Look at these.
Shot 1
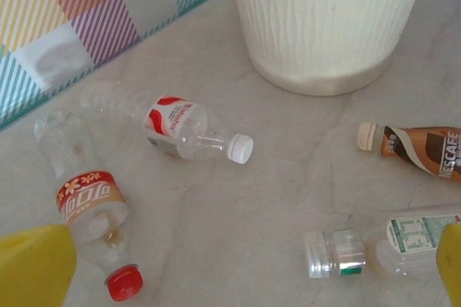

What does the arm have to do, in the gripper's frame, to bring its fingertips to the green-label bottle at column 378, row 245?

right: 11.6 cm, down: 18.9 cm and forward: 17.5 cm

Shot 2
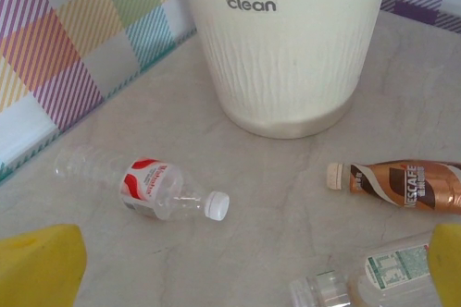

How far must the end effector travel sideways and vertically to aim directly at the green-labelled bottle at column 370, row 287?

right: 10.9 cm and down: 22.7 cm

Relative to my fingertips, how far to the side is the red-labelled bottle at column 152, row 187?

left: 11.5 cm

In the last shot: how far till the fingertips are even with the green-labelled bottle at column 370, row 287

approx. 16.1 cm

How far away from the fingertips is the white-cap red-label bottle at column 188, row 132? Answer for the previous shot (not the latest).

approx. 32.7 cm

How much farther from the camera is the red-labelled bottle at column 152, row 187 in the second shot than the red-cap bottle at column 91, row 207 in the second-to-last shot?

5.9 cm

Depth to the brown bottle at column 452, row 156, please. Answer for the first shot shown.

approx. 36.8 cm

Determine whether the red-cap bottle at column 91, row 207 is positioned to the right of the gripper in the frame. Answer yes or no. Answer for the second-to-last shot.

no

